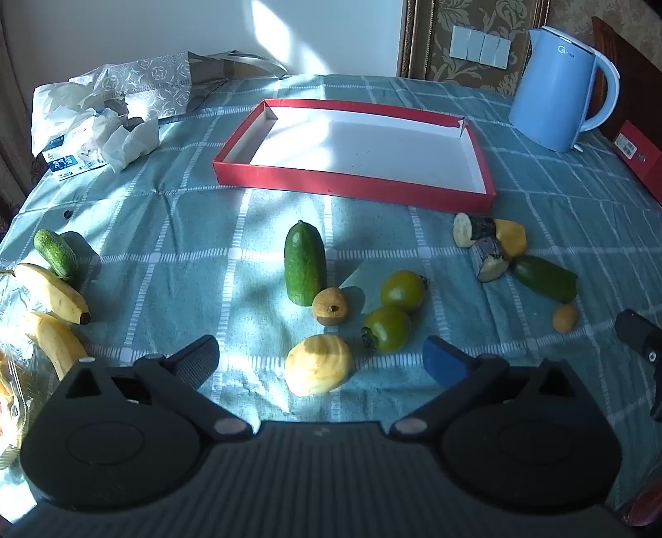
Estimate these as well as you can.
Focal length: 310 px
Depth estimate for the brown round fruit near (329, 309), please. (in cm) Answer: 22.5
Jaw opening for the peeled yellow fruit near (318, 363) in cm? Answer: 4.5
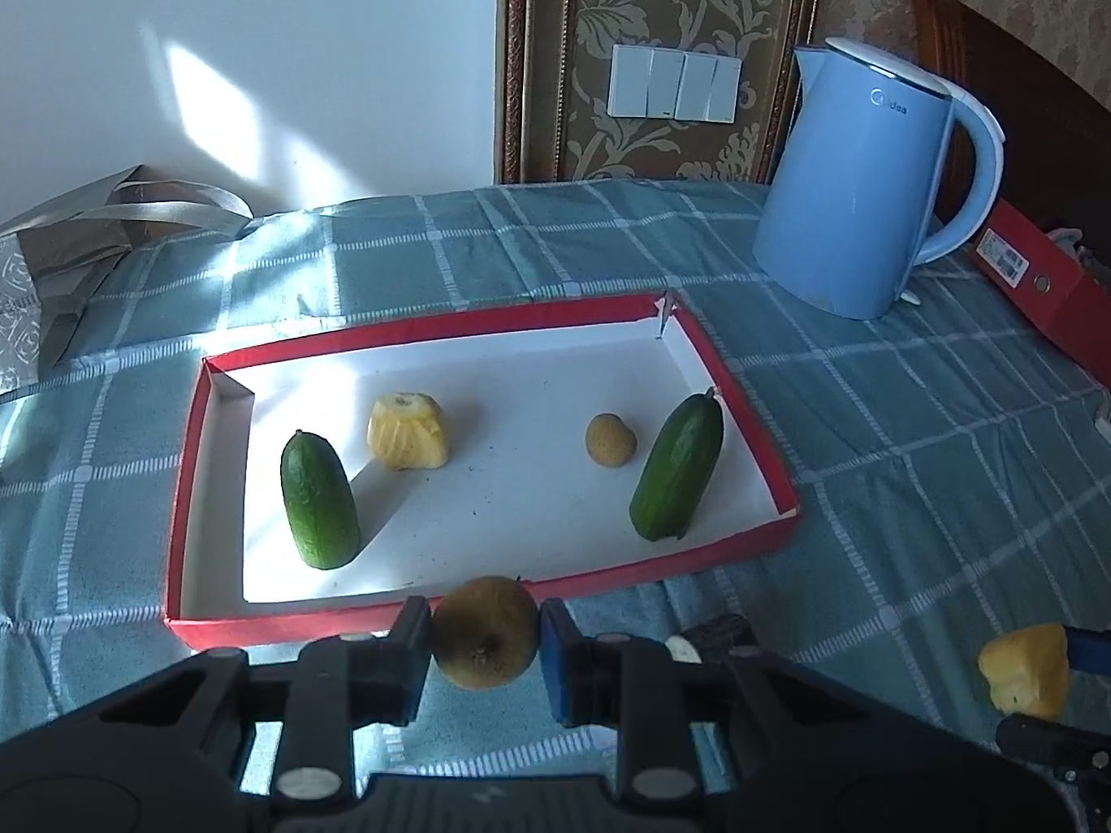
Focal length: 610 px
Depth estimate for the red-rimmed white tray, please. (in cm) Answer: 32.2
